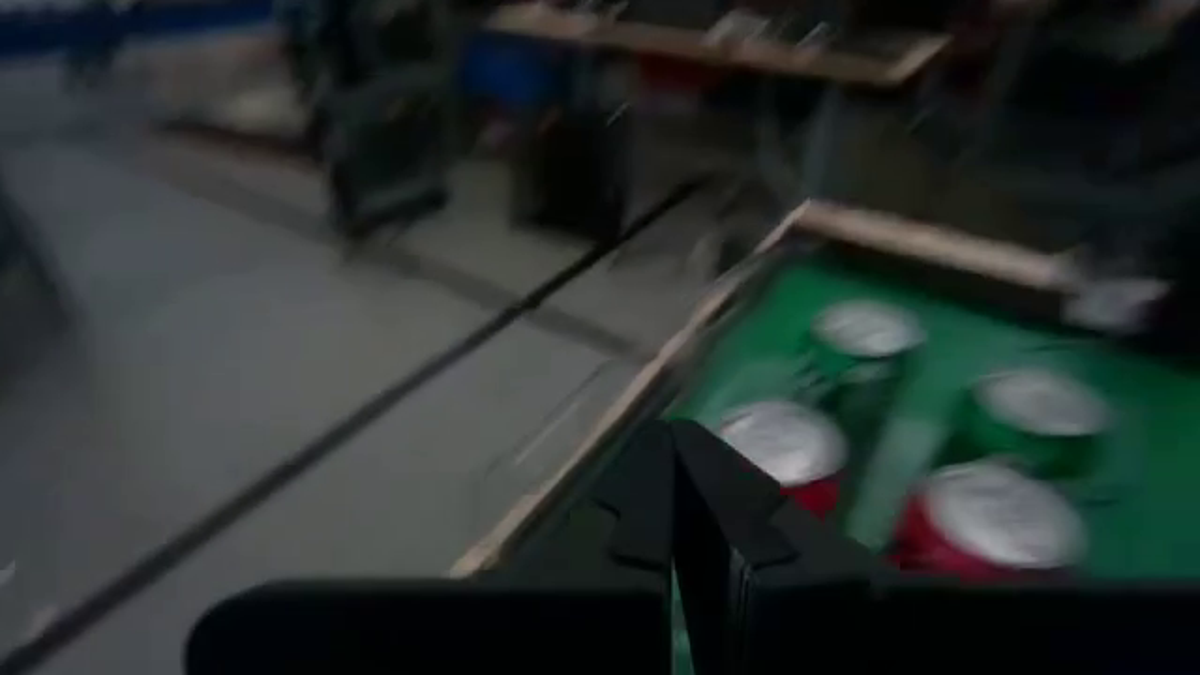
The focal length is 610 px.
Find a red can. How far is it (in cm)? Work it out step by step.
Location: (788, 447)
Edge pixels: (748, 404), (839, 486)
Size in the image = sqrt((839 - 748)**2 + (486 - 404)**2) = 122 px
Real size ~ 5.7 cm
Depth = focal length * real size / size in the image = 610 * 5.7 / 122 = 28.5 cm
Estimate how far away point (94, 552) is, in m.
1.365
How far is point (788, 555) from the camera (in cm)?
6.0
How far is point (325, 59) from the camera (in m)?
3.121
